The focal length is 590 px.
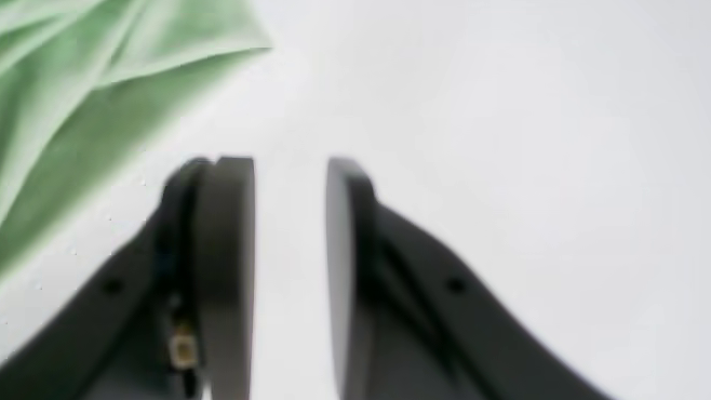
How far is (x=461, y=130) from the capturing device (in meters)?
0.207

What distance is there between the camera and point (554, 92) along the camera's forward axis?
0.216 metres

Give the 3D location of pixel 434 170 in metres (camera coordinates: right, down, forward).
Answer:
(0.025, -0.010, 0.202)

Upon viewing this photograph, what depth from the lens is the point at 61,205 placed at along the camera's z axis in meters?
0.169

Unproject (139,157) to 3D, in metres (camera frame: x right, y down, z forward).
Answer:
(-0.068, -0.013, 0.181)

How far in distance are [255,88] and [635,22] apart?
0.454 feet

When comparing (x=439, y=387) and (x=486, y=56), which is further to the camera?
(x=486, y=56)

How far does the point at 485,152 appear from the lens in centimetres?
20.7

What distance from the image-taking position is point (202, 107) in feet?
0.622

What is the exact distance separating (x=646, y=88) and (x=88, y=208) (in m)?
0.194

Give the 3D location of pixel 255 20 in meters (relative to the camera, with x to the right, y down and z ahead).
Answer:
(-0.034, -0.059, 0.197)

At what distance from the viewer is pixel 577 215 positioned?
0.686 ft

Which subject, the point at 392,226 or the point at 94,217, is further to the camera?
the point at 94,217

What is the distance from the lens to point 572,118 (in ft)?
0.708

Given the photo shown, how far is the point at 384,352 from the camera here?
9.0 cm

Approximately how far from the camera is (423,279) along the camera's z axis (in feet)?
0.275

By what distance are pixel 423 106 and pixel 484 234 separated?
0.155ft

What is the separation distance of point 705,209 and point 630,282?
39 mm

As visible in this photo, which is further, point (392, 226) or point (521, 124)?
point (521, 124)

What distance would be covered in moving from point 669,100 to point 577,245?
6.4 cm

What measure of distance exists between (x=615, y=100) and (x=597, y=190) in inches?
1.33
